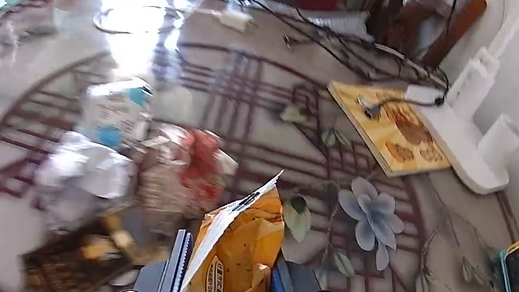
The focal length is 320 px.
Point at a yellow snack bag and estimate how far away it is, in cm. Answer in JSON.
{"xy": [230, 263], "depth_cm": 9.7}
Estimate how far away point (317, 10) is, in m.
0.91
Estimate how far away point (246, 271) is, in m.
0.10
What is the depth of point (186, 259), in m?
0.10
